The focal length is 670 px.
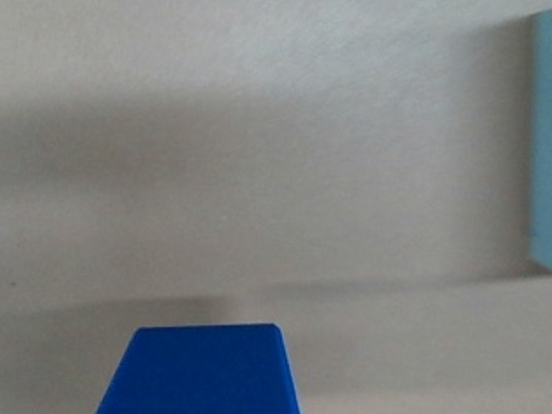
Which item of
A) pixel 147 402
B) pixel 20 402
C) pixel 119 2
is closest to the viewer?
pixel 147 402

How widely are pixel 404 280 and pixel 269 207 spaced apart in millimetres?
60

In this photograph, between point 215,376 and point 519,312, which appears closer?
point 215,376

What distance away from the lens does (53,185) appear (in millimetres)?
244

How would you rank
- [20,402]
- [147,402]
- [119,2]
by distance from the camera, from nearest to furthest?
[147,402], [119,2], [20,402]

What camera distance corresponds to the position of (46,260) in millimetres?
248

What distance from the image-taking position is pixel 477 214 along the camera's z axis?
257mm

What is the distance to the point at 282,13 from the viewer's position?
0.789 feet

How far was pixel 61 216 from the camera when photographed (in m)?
0.25

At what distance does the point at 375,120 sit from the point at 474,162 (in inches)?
1.60

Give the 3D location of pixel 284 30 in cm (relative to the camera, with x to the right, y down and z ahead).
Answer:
(0.3, -6.2, 24.1)

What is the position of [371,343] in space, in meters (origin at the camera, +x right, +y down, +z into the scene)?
(0.038, 0.054, 0.263)

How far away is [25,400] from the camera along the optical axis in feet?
0.84

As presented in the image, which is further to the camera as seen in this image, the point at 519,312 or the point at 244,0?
the point at 519,312

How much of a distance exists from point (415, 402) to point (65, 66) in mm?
186

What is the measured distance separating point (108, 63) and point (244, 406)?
14.3cm

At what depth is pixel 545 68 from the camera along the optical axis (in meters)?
0.24

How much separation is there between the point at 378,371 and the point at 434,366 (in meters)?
0.02

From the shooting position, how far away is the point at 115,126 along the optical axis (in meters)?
0.24

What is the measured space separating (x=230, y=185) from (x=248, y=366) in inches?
3.65

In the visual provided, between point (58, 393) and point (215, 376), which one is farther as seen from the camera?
point (58, 393)

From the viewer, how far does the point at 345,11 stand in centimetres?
24.2

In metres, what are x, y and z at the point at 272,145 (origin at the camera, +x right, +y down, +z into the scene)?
(-0.001, -0.022, 0.248)
